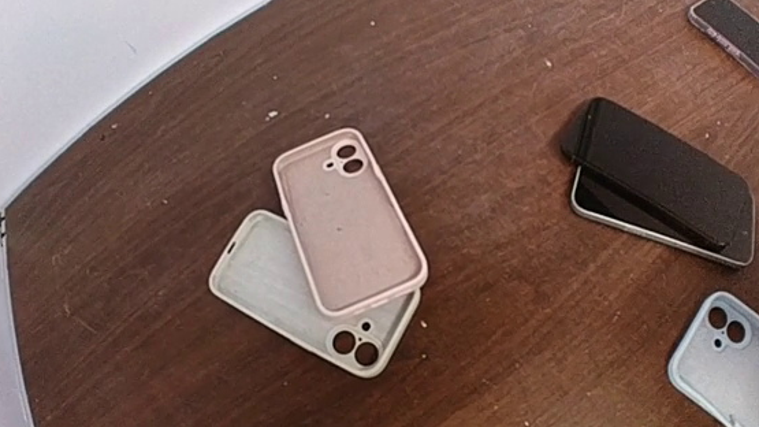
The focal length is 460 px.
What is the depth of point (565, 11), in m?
0.392
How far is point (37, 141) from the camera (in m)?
0.441
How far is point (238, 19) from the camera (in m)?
0.469
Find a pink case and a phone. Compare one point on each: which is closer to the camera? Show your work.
Pink case: at (364, 260), depth: about 30.8 cm
Phone: at (743, 36), depth: about 33.9 cm
Depths: 30.8 < 33.9
Answer: pink case
